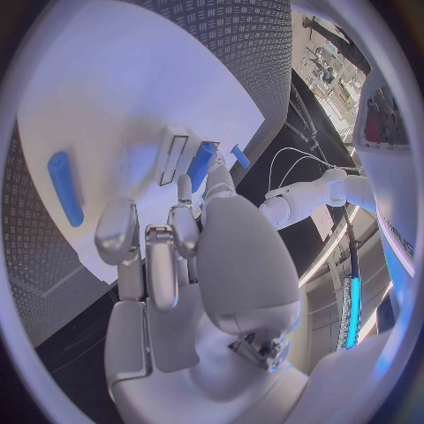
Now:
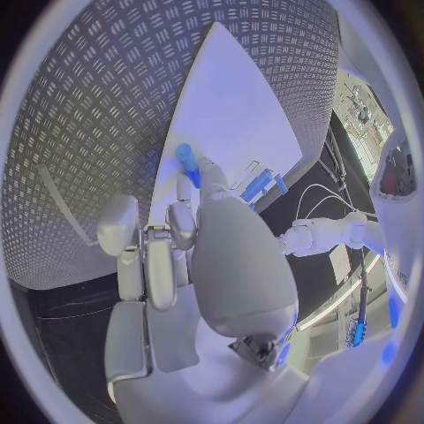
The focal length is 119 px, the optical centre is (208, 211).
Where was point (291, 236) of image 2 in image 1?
[266, 211]
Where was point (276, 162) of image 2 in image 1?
[227, 130]
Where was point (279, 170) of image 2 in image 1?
[235, 141]
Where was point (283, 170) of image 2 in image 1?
[242, 140]
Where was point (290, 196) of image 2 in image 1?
[260, 166]
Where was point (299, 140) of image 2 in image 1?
[254, 96]
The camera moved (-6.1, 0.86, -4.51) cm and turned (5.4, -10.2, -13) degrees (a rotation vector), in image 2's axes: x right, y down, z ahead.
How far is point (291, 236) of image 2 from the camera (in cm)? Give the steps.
Match in image 1: (266, 211)
Lens distortion: too large to triangulate
Depth by eye ≈ 34.7 cm
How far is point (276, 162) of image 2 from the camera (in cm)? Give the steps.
Match in image 1: (227, 130)
Lens distortion: too large to triangulate
Depth by eye ≈ 21.6 cm
